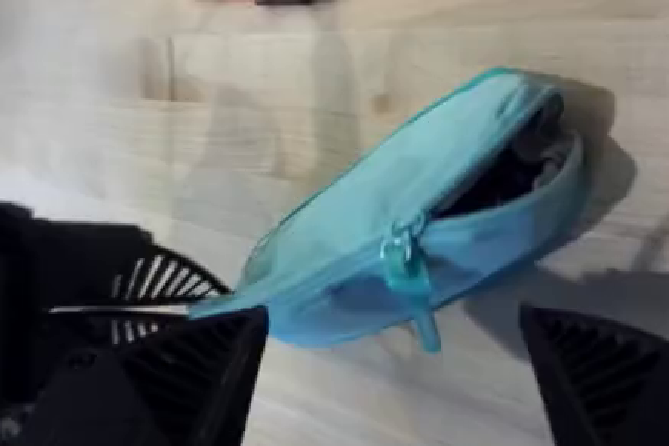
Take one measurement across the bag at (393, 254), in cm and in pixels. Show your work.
Real size ≈ 16.4 cm
Opposite edges: (292, 343), (562, 109)
Size in pixels = √((562 − 292)² + (343 − 109)²) = 357 px
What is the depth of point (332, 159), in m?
0.344
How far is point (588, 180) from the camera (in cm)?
25.3
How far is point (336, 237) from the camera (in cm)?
23.7
